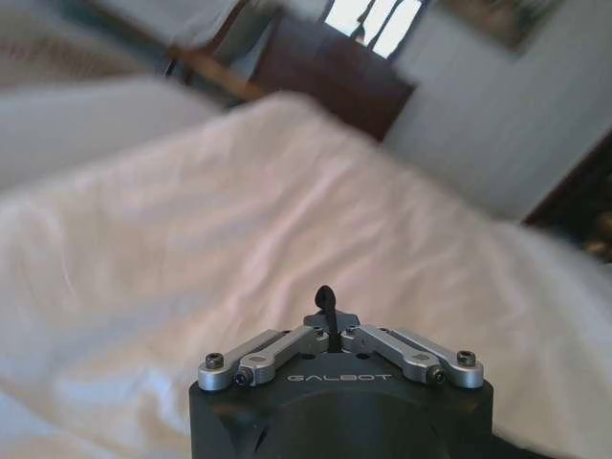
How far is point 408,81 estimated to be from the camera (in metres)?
2.701

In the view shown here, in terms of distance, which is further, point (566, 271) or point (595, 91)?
point (595, 91)

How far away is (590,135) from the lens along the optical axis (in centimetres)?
305.6

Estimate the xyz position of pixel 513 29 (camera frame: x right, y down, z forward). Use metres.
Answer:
(1.550, -1.562, 2.839)

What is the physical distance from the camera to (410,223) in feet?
3.224

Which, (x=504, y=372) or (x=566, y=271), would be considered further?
(x=566, y=271)

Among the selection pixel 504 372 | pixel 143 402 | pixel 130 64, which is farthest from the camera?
pixel 130 64

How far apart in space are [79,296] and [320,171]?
0.715m

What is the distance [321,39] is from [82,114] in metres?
2.119

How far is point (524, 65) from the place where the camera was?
292.7cm

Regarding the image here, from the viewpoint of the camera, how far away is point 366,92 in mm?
2779

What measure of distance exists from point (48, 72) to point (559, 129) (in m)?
3.619

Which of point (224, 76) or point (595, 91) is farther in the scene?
point (595, 91)

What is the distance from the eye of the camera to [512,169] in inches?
128.96

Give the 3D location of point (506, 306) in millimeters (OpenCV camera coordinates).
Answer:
(451, 162, 857)

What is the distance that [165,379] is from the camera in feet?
1.107

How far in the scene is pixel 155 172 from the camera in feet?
1.867

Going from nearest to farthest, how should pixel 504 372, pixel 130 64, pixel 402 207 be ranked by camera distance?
pixel 504 372, pixel 402 207, pixel 130 64

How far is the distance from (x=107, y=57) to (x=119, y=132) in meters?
2.043

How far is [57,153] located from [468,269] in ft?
3.209

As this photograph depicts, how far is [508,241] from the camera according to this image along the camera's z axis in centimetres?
133.4

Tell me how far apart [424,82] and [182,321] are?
320.9 cm

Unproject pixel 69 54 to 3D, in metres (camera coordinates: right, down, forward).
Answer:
(-1.480, -1.124, 2.320)
